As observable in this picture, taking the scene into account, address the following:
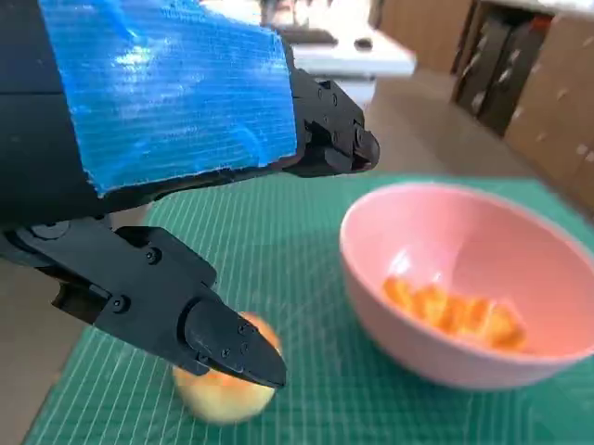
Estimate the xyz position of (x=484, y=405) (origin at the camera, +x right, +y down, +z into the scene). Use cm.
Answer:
(14.3, 13.8, 27.4)

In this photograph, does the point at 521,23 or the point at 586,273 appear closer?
the point at 586,273

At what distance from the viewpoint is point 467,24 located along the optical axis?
9.162ft

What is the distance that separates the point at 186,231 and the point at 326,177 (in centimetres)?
23.2

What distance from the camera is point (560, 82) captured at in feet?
6.439

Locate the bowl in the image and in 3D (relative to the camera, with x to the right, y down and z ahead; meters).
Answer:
(446, 324), at (0.109, 0.072, 0.261)

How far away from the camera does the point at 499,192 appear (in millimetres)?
556

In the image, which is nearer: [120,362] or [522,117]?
[120,362]

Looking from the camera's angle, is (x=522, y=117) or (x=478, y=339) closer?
(x=478, y=339)

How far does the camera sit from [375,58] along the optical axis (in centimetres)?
86.5

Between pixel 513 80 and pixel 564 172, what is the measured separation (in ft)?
2.692

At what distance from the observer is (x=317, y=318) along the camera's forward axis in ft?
1.093

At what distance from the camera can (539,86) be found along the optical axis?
2097 mm

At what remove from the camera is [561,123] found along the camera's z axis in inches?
76.31

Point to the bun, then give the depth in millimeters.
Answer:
[223,390], 232 millimeters

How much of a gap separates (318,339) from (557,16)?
2.546 m

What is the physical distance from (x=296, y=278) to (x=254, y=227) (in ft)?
0.319

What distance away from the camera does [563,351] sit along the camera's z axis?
9.86 inches

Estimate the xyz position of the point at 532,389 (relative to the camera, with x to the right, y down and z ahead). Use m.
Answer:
(0.189, 0.132, 0.288)
